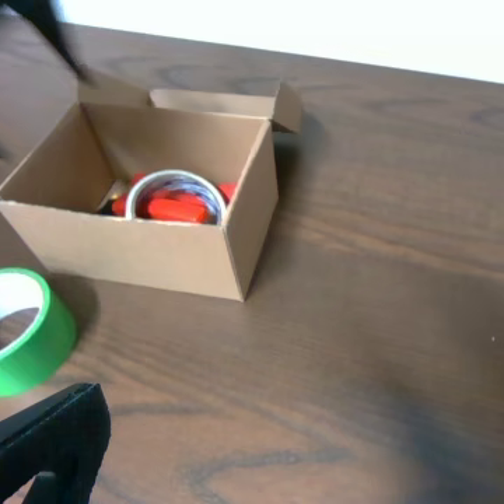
In the pointing direction, the distance still to close between the jaws and the box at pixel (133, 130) is 0.382 meters.
The left/right gap between the gripper fingers and the box measures 0.187 meters left.
The distance between the lens and the green tape roll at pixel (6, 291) is 0.376 meters.
Measured sideways from the fingers, the position of the green tape roll is 0.264 meters left.
